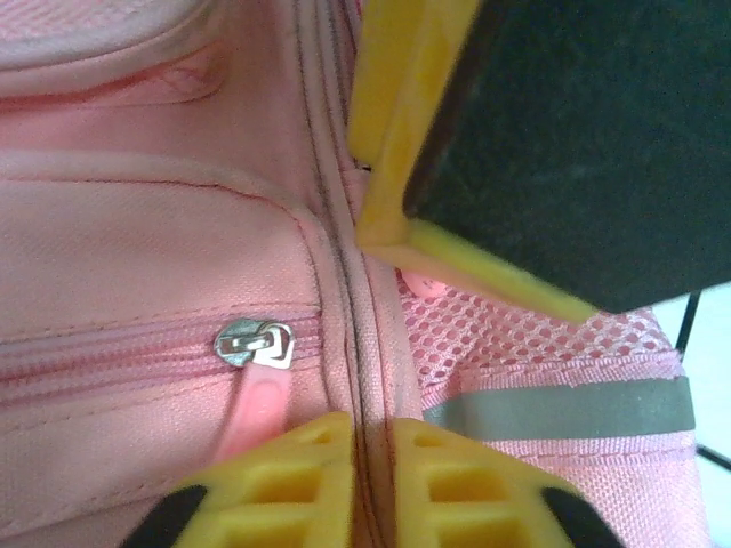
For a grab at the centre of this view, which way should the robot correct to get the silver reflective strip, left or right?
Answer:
right
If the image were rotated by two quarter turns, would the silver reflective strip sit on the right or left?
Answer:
left
